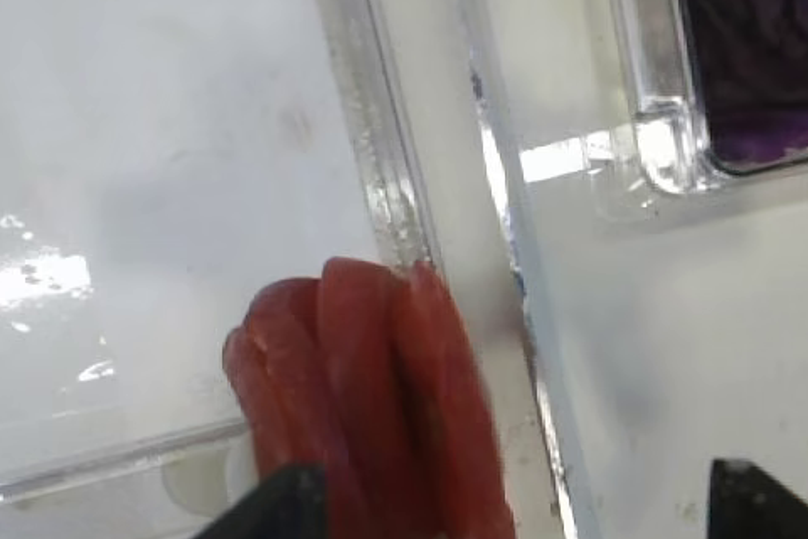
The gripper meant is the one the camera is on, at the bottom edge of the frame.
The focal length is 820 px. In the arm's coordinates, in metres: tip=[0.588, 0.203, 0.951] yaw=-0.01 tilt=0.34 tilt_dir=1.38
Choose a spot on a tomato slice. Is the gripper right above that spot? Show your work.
Tomato slice: at (354, 288)
Going straight down, the gripper lands at: (497, 448)
Offset right in the image ≈ -0.033 m
Offset up in the image ≈ 0.036 m
Image right, in the arm's axes = (cos(yaw), sin(yaw)) = (cos(-0.01), sin(-0.01)) = (1.000, -0.010)
Image up, in the arm's axes = (-sin(yaw), cos(yaw)) = (0.010, 1.000)
Move = offset right × image right + offset up × image up = -0.033 × (1.000, -0.010) + 0.036 × (0.010, 1.000) = (-0.033, 0.036) m
New position = tip + move = (0.588, 0.203) + (-0.033, 0.036) = (0.555, 0.239) m
Distance to move = √((-0.033)² + 0.036²) = 0.049 m
Lined up (within 0.02 m)? 0.049 ≥ 0.02, so no
